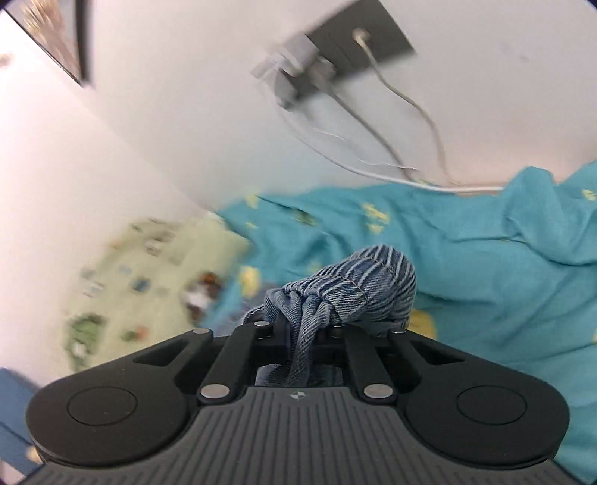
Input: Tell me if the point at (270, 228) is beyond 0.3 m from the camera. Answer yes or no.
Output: yes
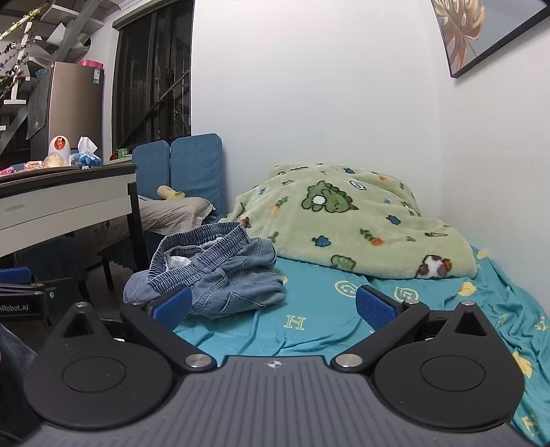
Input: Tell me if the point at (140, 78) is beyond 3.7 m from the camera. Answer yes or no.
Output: no
